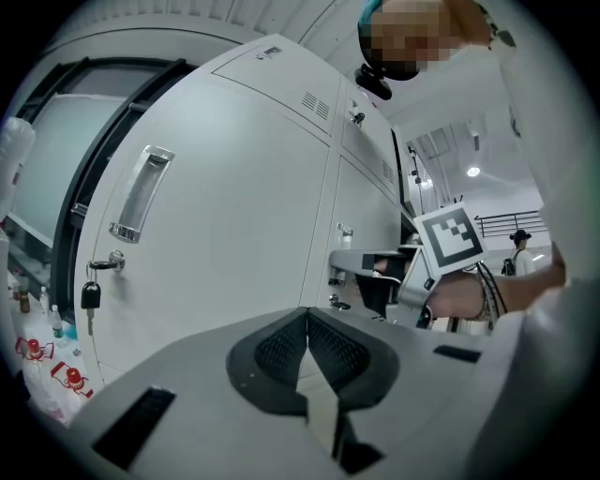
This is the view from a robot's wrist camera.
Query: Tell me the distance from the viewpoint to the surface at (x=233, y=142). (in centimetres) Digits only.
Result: 15.0
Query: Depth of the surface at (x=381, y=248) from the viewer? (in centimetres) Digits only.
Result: 31.0
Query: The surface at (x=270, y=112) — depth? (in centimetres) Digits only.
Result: 17.9
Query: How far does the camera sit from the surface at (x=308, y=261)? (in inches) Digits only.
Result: 7.8
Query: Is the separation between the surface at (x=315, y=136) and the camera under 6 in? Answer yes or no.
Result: no
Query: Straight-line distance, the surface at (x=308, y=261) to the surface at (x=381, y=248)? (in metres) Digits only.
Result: 0.209
